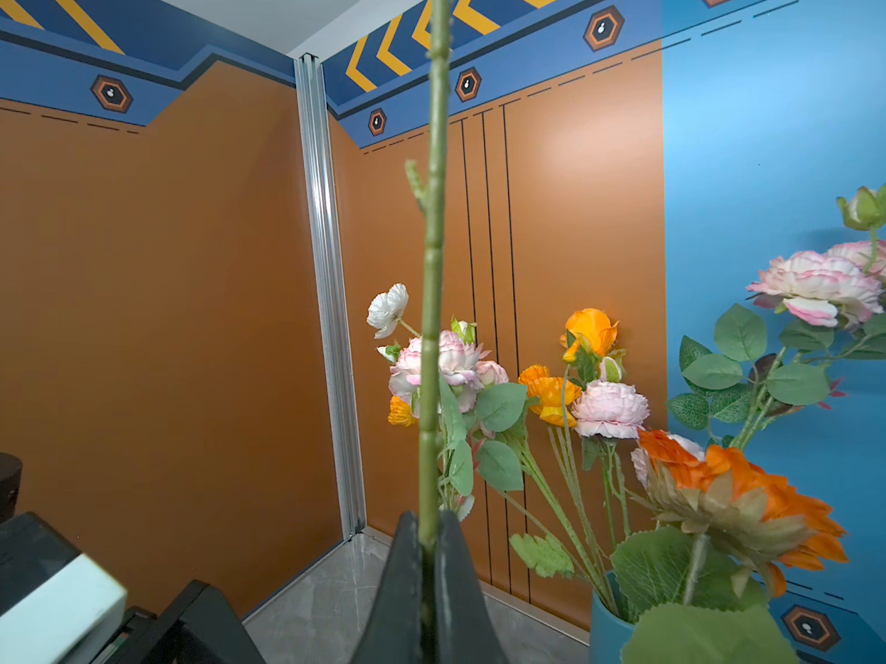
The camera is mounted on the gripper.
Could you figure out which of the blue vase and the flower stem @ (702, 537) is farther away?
The blue vase.

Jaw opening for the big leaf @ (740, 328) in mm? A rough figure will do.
Around 44 mm.

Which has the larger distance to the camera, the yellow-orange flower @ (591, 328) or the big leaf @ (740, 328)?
The yellow-orange flower.

